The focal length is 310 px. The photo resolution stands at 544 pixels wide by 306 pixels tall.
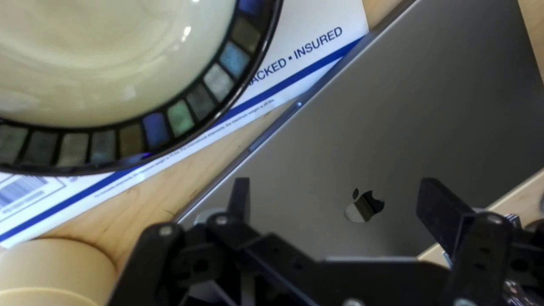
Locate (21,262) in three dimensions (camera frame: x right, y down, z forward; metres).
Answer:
(-0.173, 0.074, 0.214)

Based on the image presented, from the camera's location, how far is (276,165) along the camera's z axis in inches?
9.53

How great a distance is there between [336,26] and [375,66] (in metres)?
0.040

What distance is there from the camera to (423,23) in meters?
0.213

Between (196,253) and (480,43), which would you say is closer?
(196,253)

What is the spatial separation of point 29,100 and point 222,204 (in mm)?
136

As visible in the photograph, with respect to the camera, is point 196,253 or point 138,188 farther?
point 138,188

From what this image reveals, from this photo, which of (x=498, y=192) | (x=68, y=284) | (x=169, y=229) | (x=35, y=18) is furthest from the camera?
(x=498, y=192)

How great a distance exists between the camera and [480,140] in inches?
11.25

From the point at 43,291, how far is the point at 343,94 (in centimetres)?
24.1

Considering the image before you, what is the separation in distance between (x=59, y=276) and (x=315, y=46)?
236 mm

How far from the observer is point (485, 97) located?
260 millimetres

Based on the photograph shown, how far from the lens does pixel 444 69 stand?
0.778 ft

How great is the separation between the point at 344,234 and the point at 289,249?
226 millimetres

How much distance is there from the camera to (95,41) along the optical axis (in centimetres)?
17.0

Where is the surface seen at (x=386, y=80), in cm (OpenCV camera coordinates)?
(8.2, -5.5, 23.0)

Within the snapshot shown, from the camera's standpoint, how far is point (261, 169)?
23.9cm

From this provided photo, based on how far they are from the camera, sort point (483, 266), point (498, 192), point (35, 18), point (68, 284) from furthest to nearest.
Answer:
point (498, 192) > point (68, 284) > point (35, 18) > point (483, 266)

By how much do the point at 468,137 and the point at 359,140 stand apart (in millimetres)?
109

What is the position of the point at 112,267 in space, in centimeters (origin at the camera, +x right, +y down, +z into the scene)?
(-13.1, 9.1, 25.2)

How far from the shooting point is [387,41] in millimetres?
214

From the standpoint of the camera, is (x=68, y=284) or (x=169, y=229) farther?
(x=68, y=284)

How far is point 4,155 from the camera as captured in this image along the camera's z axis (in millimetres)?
150
